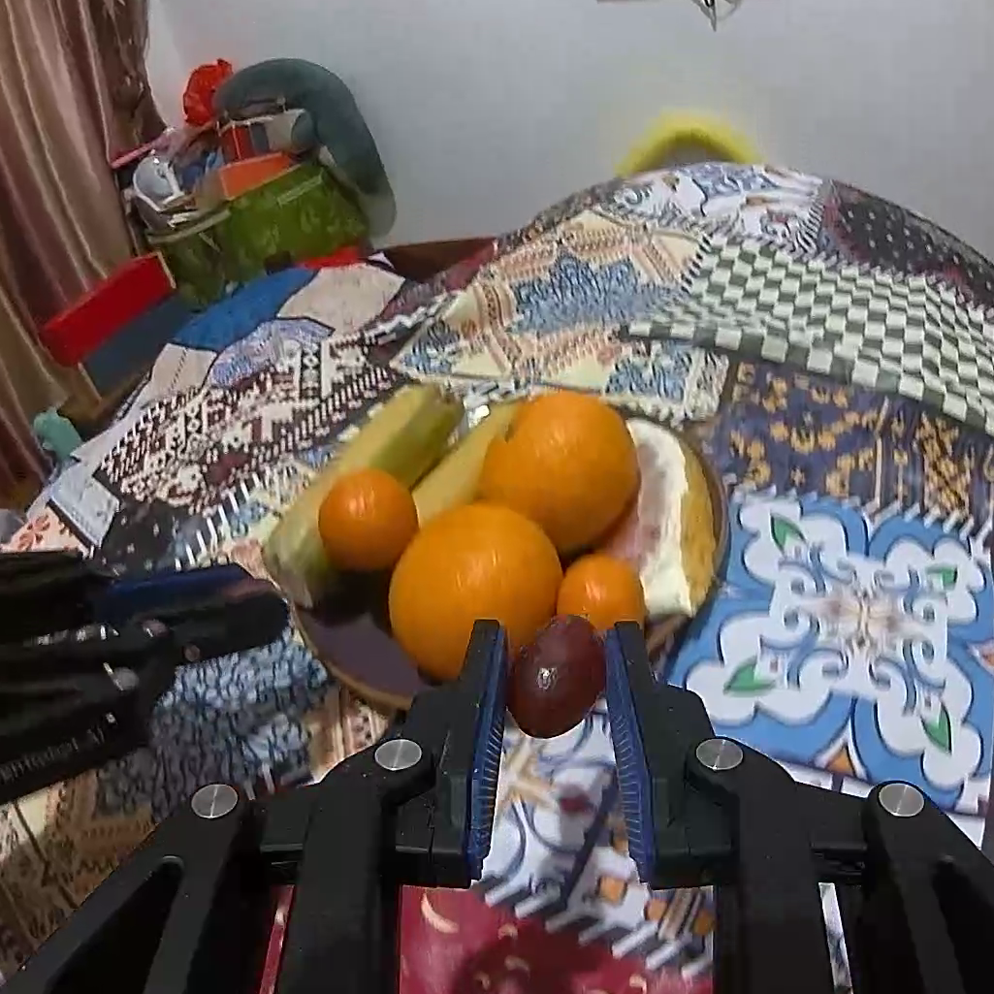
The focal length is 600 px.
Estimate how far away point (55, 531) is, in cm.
36.0
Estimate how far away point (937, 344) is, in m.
0.34
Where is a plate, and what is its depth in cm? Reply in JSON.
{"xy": [348, 634], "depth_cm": 22.8}
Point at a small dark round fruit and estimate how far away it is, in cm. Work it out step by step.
Pixel: (558, 674)
Edge pixels: (516, 721), (597, 636)
Size in the image = √((597 − 516)² + (721 − 636)²) = 117 px
Actual size ≈ 2.5 cm
Depth = focal length × actual size / size in the image = 600 × 2.5 / 117 = 12.8 cm
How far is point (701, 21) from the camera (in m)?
0.96
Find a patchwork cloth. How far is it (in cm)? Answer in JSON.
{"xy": [870, 328], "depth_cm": 36.6}
